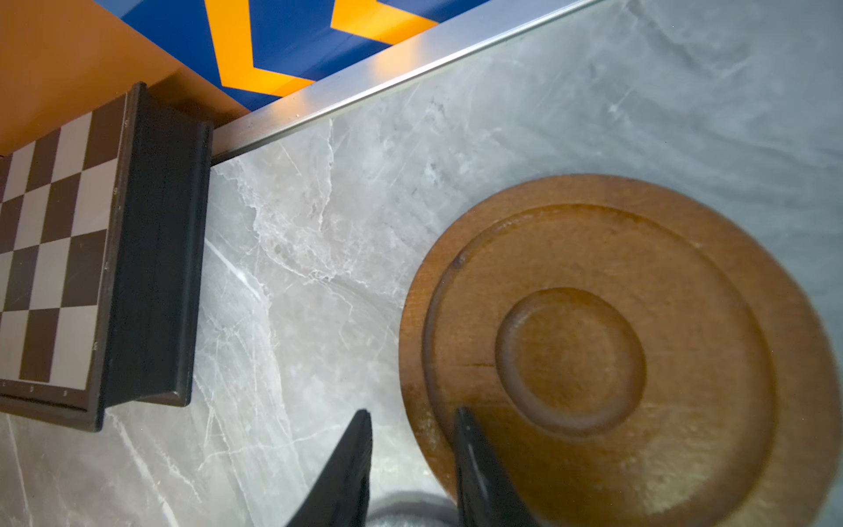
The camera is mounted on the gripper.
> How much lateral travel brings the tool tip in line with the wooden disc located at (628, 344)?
About 0.064 metres to the right.
